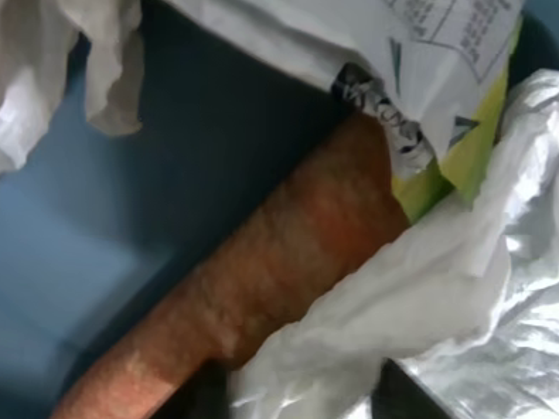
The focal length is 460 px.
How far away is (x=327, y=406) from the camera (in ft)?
0.294

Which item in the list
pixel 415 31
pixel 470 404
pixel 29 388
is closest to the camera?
pixel 415 31

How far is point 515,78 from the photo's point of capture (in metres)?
0.095

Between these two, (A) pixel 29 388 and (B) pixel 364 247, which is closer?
(B) pixel 364 247

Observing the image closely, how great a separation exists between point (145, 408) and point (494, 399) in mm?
75

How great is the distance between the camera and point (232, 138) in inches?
4.00

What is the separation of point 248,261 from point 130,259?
37mm

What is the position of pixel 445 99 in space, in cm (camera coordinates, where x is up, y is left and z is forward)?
(1.8, -2.7, 7.5)

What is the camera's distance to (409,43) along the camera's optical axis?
7.3 centimetres

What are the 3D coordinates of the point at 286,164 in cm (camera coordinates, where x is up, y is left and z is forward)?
(1.0, -0.2, 10.3)

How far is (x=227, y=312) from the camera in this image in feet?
0.295

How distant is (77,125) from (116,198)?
18 mm

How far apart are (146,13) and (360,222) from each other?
6.0 cm

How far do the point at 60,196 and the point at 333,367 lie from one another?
7.2 centimetres

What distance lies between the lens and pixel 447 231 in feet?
0.282

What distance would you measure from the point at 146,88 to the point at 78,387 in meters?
0.072

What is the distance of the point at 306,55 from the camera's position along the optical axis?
0.075 meters

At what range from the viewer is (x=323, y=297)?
9.2 cm

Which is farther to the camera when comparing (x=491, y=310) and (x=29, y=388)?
(x=29, y=388)

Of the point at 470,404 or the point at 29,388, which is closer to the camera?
the point at 470,404

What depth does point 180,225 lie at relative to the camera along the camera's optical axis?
0.107 m

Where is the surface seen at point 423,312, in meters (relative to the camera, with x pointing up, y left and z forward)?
(-0.019, -0.027, 0.085)

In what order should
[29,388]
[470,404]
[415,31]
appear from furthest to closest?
[29,388], [470,404], [415,31]
